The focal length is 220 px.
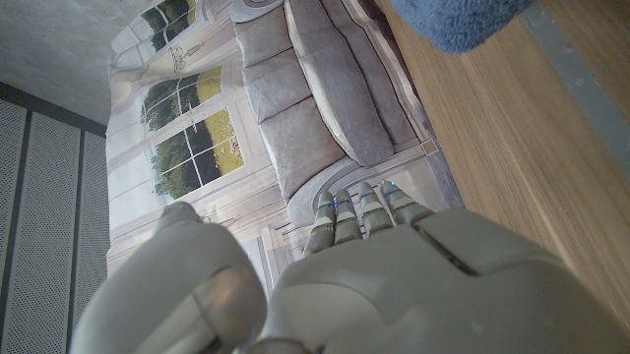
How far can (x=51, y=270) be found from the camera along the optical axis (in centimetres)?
96.4

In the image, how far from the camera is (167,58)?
740 millimetres

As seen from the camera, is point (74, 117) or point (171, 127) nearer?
point (171, 127)

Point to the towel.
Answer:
(458, 24)

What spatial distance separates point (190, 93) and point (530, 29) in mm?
677

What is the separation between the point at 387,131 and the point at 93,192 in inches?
61.03

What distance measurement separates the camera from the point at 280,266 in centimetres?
45.6

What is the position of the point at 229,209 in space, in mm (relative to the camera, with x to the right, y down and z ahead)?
(-198, 59, 534)

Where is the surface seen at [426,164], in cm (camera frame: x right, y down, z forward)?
(23.1, -3.4, 43.8)

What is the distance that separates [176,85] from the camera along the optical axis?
0.638 metres

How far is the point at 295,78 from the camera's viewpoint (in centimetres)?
53.5

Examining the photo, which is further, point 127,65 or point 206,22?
point 127,65

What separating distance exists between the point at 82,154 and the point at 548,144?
182.4 cm

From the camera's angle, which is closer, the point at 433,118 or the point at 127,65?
the point at 433,118

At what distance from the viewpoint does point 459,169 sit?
38.2cm

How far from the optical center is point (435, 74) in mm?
370

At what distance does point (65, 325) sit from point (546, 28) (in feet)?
5.278

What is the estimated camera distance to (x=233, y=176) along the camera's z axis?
54.6 cm
